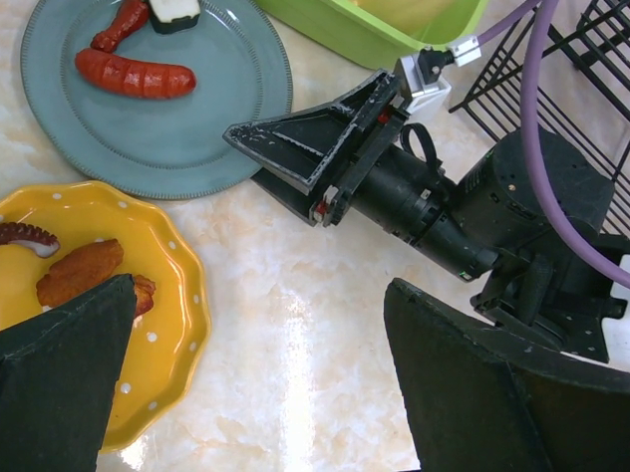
Given a maximum fingertip travel of 0.43 meters, is the blue-grey plate at <147, 145> within reach of the gripper? Reply YES or NO.
YES
is the red sausage at <132, 78> farther than 0.4 meters from the gripper fingertips, measured straight-line? Reply YES or NO.
NO
